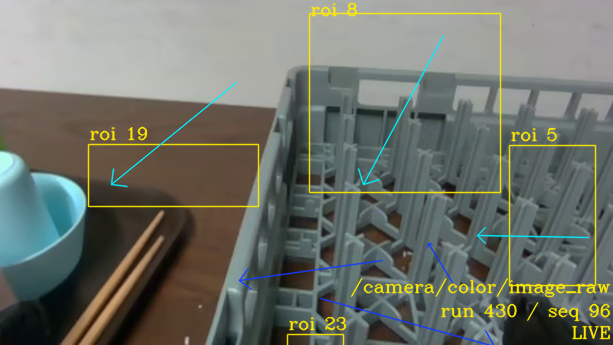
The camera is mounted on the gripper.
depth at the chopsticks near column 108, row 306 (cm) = 31
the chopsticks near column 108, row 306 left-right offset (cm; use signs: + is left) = +11
